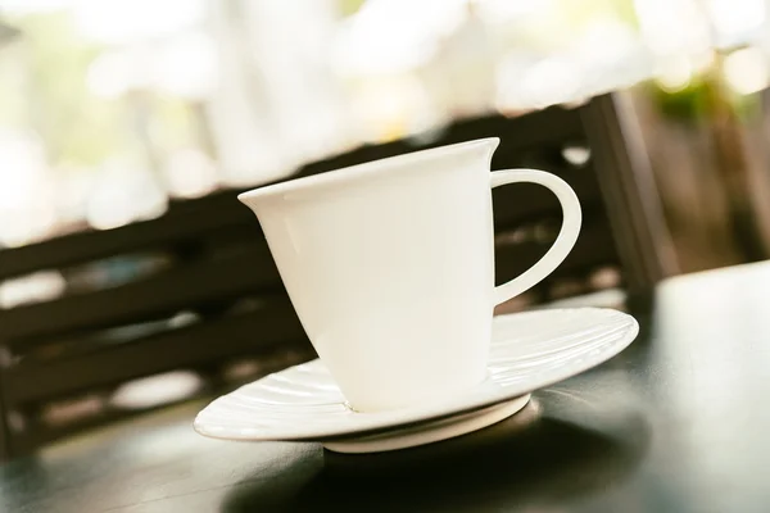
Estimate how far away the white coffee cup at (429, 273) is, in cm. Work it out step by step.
Endpoints: (285, 289), (583, 218)
Actual size ≈ 9.4 cm
Size in pixels = √((583 − 285)² + (289 − 218)²) = 306 px
Focal length ≈ 1830 px
Depth = focal length × actual size ÷ size in pixels = 1830 × 9.4 ÷ 306 = 56.2 cm
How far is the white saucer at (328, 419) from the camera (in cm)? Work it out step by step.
Endpoints: (198, 434), (638, 330)
Actual size ≈ 14.2 cm
Size in pixels = √((638 − 198)² + (434 − 330)²) = 452 px
Depth = focal length × actual size ÷ size in pixels = 1830 × 14.2 ÷ 452 = 57.5 cm
